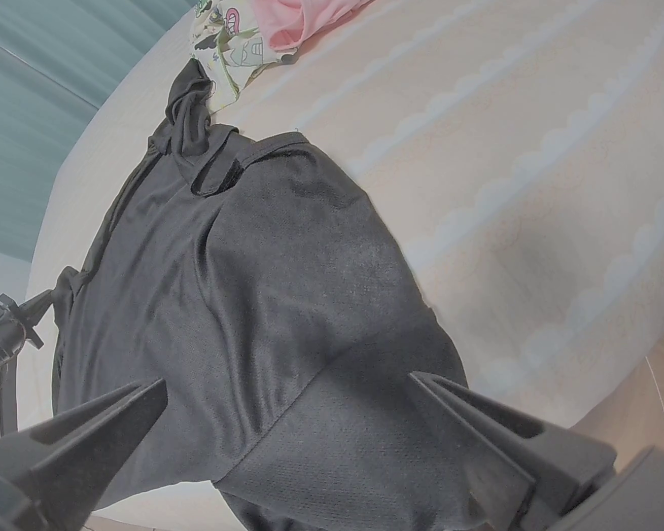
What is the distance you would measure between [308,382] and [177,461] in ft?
0.453

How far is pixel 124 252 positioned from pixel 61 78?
1561 millimetres

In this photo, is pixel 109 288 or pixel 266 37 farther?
pixel 109 288

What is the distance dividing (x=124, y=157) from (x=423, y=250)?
0.534 meters

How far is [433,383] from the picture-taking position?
8.9cm

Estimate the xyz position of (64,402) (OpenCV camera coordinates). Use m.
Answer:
(-0.374, 0.213, 0.234)

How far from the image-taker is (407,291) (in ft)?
0.458

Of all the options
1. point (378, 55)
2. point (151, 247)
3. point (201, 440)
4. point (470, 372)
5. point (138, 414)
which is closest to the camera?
point (138, 414)

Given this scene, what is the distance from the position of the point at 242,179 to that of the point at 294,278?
8.0cm

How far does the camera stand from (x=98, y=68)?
810 mm

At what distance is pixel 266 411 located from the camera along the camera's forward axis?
14.4 centimetres

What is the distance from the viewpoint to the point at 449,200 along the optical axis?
5.91 inches

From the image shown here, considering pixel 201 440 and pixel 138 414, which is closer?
pixel 138 414

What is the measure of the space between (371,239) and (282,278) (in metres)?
0.060

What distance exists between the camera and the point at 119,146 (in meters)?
0.409

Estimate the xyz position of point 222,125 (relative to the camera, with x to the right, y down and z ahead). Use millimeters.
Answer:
(-112, -149, 239)

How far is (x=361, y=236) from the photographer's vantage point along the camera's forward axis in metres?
0.159

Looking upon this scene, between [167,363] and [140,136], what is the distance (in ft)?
1.414

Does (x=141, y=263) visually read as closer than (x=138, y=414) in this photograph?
No

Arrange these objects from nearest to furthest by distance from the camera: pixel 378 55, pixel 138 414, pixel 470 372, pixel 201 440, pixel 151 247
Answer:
pixel 138 414
pixel 470 372
pixel 201 440
pixel 378 55
pixel 151 247

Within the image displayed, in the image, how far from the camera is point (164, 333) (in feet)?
0.626

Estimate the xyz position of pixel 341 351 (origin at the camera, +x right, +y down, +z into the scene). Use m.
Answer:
(0.006, 0.046, 0.141)

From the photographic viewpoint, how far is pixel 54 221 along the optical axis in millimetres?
552
